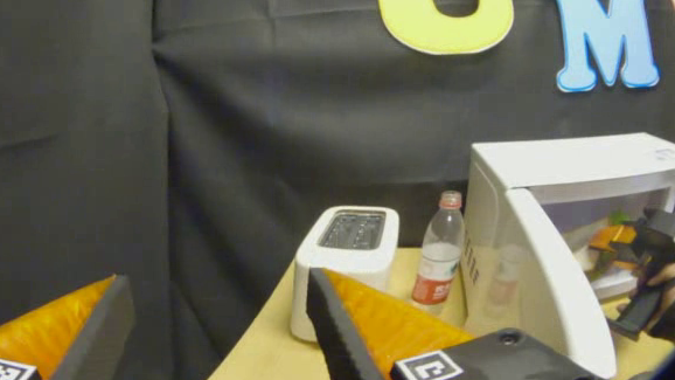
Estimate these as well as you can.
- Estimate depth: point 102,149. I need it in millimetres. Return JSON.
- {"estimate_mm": 586}
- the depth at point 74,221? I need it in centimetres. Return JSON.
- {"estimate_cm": 53.6}
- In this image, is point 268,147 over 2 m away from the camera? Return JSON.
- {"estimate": false}
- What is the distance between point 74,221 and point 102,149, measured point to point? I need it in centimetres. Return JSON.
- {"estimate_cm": 16.7}
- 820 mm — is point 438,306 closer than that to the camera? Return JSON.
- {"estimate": true}
